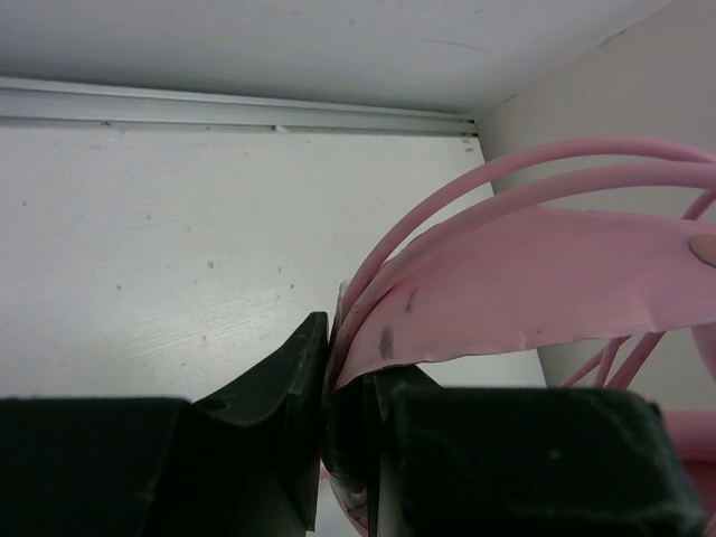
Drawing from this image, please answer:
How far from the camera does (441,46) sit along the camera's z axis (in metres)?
0.635

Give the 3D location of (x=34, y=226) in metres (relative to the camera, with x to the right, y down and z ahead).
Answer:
(-0.300, -0.044, 0.397)

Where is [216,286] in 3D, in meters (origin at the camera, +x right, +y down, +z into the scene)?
(-0.164, 0.014, 0.496)

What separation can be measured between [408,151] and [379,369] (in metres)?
0.711

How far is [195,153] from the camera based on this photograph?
0.510 m

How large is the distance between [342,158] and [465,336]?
598 mm

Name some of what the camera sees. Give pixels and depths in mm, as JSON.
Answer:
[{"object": "flat pink headband", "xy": [537, 279], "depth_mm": 97}]

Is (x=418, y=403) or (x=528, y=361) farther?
(x=528, y=361)

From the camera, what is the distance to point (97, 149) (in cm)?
44.3

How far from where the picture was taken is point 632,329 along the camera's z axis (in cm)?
8.8

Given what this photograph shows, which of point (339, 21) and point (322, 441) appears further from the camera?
point (339, 21)

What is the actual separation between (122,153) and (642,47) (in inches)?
31.91

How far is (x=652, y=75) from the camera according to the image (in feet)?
2.369

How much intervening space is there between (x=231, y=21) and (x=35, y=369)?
1.284 ft

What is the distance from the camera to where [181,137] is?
50.4 cm

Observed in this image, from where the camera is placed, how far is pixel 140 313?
440 mm

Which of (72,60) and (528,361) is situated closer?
(72,60)

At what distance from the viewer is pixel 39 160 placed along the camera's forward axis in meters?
0.409
